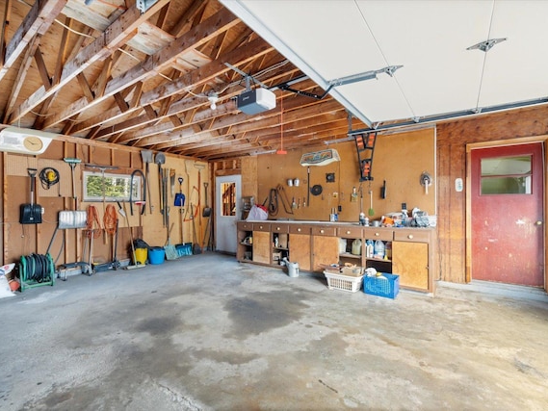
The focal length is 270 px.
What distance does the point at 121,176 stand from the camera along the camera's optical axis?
20.0 feet

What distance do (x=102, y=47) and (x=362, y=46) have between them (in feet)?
7.34

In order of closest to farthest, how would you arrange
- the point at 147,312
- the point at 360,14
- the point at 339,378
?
the point at 360,14
the point at 339,378
the point at 147,312

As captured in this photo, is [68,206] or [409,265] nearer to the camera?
[409,265]

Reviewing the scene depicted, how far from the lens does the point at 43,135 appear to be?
175 inches

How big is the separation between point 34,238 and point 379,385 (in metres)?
5.97

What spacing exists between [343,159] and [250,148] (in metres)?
2.30

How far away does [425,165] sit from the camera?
4.65m

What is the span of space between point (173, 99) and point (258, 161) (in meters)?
3.17

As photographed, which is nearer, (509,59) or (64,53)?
(509,59)

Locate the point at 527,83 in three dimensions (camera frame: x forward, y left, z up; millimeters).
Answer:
(2629, -2402, 1163)

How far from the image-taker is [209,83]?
11.5 ft

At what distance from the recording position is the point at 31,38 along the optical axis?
2.22 m

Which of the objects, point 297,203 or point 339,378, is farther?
point 297,203

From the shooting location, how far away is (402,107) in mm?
3435

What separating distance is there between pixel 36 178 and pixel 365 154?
20.3ft

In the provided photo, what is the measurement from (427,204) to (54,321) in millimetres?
5554

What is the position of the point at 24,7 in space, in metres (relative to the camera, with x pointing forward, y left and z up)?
(2.68, 2.55, 2.03)

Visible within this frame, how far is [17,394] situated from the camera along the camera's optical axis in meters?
1.90

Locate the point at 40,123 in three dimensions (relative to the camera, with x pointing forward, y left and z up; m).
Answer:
(4.79, 4.25, 1.49)

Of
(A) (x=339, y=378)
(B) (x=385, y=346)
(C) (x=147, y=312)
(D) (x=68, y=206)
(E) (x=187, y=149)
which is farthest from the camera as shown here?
(E) (x=187, y=149)

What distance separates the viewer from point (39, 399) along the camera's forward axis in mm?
1843

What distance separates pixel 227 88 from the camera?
3.36m
